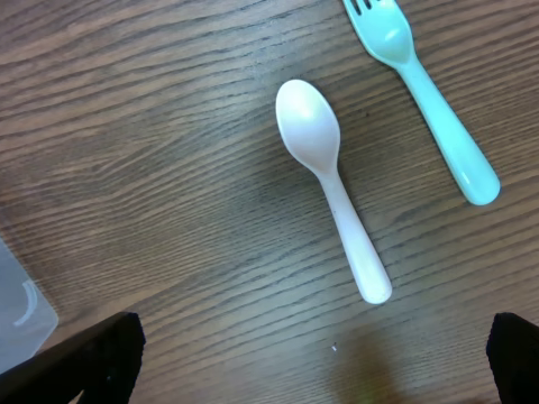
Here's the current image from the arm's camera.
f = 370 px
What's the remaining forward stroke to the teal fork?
Around 13.8 cm.
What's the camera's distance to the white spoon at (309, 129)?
Around 20.3 cm.
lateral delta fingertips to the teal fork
3.9 cm to the right.
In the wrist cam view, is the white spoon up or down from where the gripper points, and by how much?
2.3 cm up.
